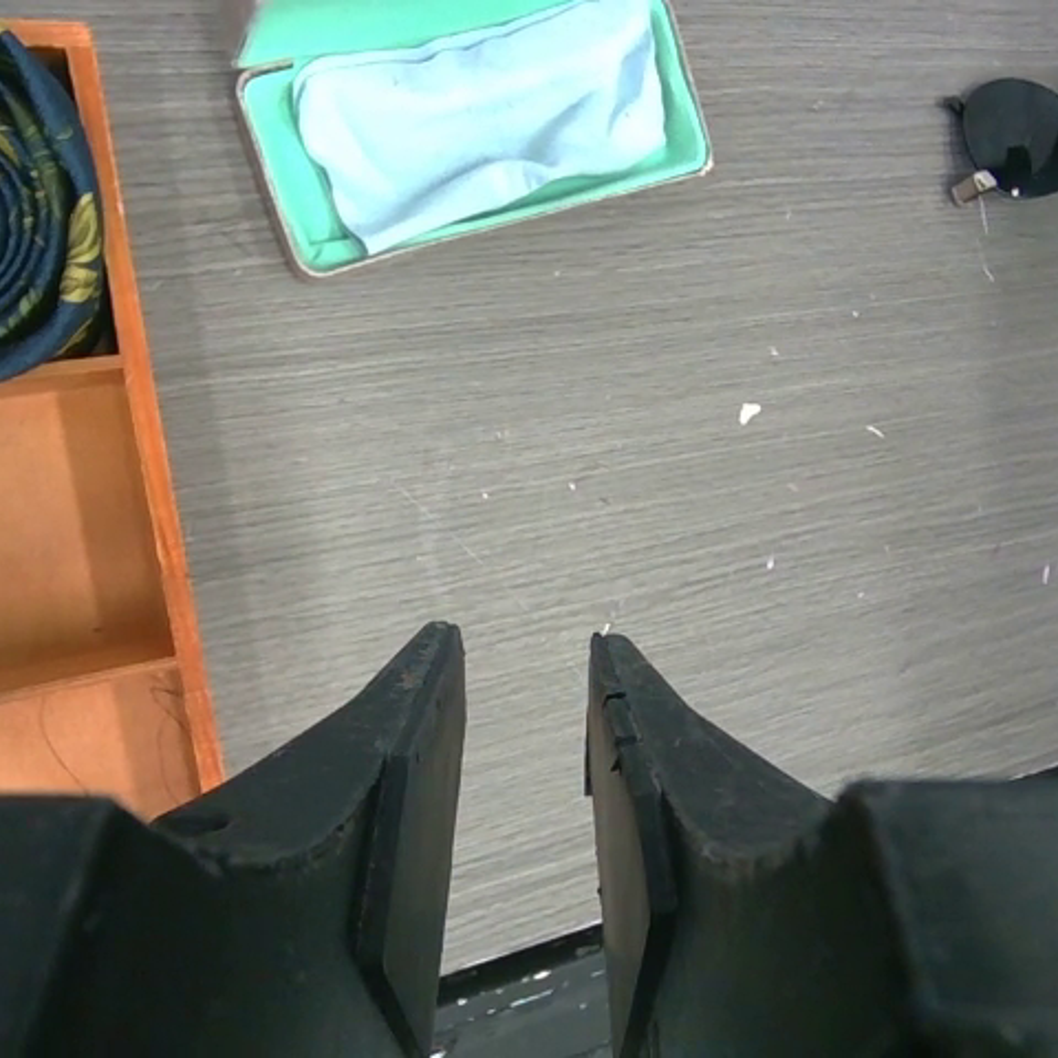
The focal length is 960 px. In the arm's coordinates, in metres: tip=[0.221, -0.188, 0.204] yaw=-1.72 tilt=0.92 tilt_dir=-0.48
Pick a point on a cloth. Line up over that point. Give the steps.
Cloth: pixel (463, 120)
Spot straight below the gripper: (311, 578)
Gap right in the image ≈ 0.048 m
Gap up in the image ≈ 0.156 m
Image right, in the arm's axes = (cos(yaw), sin(yaw)) = (cos(-1.72), sin(-1.72)) = (-0.149, -0.989)
Image up, in the arm's axes = (-sin(yaw), cos(yaw)) = (0.989, -0.149)
Move = gap right × image right + gap up × image up = 0.048 × (-0.149, -0.989) + 0.156 × (0.989, -0.149) = (0.147, -0.071) m
New position = tip + move = (0.221, -0.188) + (0.147, -0.071) = (0.368, -0.259) m
Distance to move = √(0.147² + (-0.071)²) = 0.163 m
Lined up before moving (within 0.02 m)? 0.163 ≥ 0.02, so no
